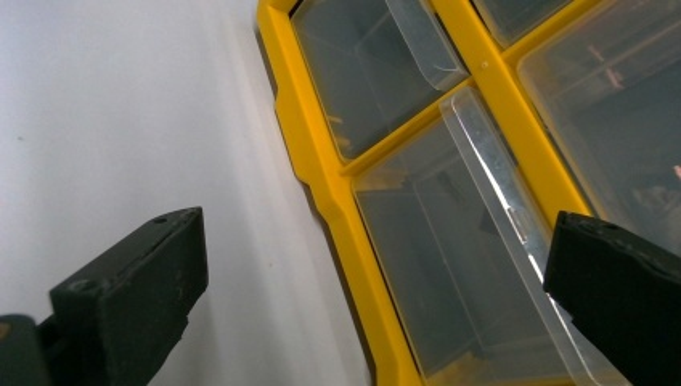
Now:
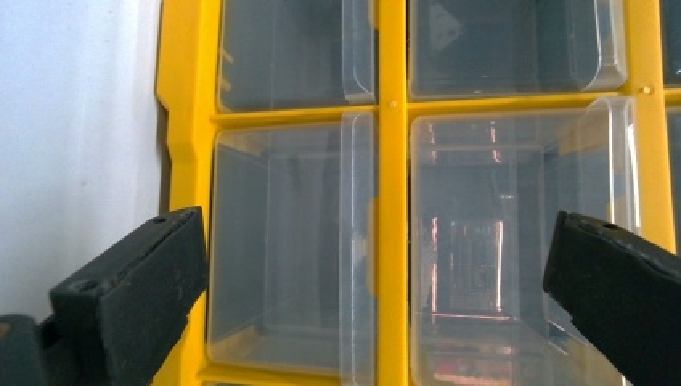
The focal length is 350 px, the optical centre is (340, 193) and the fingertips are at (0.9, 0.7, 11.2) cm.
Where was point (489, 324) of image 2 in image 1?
out of view
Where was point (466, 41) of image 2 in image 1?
out of view
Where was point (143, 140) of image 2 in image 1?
[301, 216]
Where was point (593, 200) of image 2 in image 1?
out of view
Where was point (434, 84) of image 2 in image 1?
[519, 17]
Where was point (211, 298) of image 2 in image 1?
[408, 334]
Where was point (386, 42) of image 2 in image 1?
[449, 15]
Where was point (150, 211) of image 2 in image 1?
[328, 271]
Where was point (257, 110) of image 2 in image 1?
[373, 146]
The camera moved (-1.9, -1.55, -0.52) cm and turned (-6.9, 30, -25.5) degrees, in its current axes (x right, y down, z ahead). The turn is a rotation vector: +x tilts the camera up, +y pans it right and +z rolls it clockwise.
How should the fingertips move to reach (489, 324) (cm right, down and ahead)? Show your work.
Match in image 1: out of view, so can't triangulate
Estimated depth ≈ 14.8 cm
Right of the camera = (x - centre x) · depth / focal length = (489 - 340) · 14.8 / 350 = 6.3 cm
Down from the camera = (y - centre y) · depth / focal length = (324 - 193) · 14.8 / 350 = 5.5 cm
From the fingertips = (right, down, depth) - fingertips = (6.3, 5.5, 14.8) - (0.9, 0.7, 11.2) = (5.4, 4.8, 3.6) cm
If I closed now, would that point be between the fingertips? no
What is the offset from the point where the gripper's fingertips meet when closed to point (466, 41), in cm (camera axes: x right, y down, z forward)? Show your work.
Match in image 1: out of view, so can't triangulate
Estimated depth ≈ 15.3 cm
Right of the camera = (x - centre x) · depth / focal length = (466 - 340) · 15.3 / 350 = 5.5 cm
Down from the camera = (y - centre y) · depth / focal length = (41 - 193) · 15.3 / 350 = -6.6 cm
From the fingertips = (right, down, depth) - fingertips = (5.5, -6.6, 15.3) - (0.9, 0.7, 11.2) = (4.6, -7.3, 4.1) cm
If I closed now, would that point be between the fingertips? no
